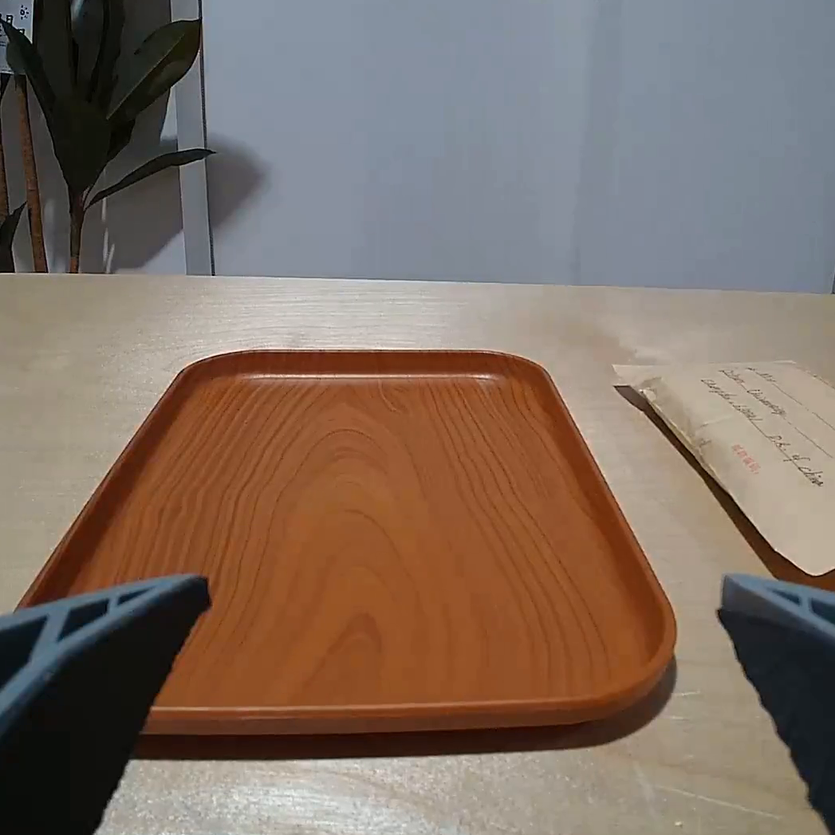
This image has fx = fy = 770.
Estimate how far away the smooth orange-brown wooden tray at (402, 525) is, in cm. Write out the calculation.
True span: about 17.3 cm
Edges: (59, 544), (634, 538)
Span in the image = sqrt((634 - 59)^2 + (544 - 538)^2) = 575 px
Distance from the camera = focal length * true span / span in the image = 770 * 17.3 / 575 = 23.2 cm
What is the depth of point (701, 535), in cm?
26.1
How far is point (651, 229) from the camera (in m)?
1.548
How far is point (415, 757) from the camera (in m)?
0.168
